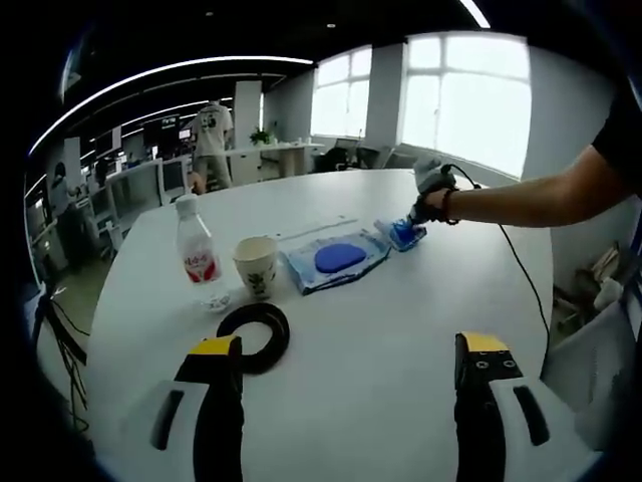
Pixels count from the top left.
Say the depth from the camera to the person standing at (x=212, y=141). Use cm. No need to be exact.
186
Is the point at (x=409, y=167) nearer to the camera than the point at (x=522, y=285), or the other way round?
point at (x=522, y=285)
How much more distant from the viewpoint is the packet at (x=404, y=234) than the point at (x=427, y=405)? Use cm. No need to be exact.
29
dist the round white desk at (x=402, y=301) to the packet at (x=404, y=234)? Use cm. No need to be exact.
19
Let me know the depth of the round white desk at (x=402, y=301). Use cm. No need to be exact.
33
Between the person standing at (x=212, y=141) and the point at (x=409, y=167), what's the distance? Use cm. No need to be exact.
233
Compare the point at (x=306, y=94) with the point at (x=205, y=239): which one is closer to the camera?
point at (x=205, y=239)
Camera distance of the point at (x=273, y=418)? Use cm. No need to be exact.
16
